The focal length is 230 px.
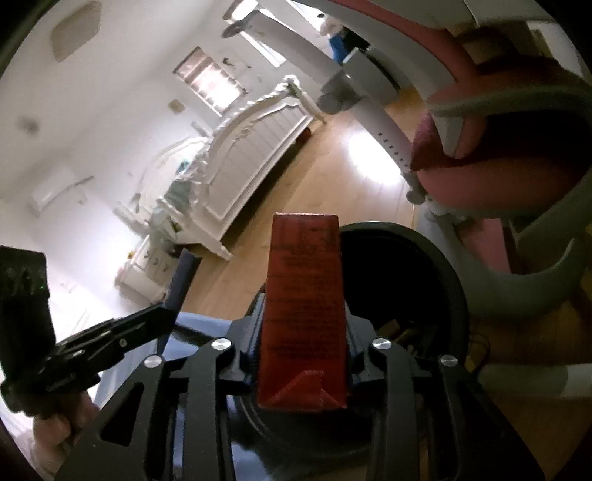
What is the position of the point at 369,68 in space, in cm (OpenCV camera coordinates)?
(10.1, -25.1, 23.6)

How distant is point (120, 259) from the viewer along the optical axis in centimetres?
232.9

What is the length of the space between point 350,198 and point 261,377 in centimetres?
113.8

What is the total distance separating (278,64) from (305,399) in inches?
151.33

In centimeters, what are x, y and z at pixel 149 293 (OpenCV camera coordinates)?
(-178.7, 55.2, 230.7)

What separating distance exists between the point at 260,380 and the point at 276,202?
1.69 meters

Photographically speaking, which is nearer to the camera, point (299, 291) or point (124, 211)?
point (299, 291)

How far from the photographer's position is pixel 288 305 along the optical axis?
8.8 cm

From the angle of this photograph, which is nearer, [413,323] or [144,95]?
[413,323]

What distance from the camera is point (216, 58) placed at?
2.67 meters

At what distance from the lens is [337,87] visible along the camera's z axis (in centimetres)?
34.8

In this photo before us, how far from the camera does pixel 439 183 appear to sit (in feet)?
0.95

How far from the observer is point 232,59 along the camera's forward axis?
2.68 meters

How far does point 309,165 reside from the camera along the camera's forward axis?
1.76 m

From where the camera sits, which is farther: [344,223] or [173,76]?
[173,76]

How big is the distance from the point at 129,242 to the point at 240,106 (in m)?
2.80

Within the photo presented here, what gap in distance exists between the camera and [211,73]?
2838 mm

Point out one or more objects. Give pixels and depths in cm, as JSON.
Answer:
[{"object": "bin", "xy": [396, 329], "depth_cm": 37.9}, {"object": "red packet", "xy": [305, 296], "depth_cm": 9.0}]
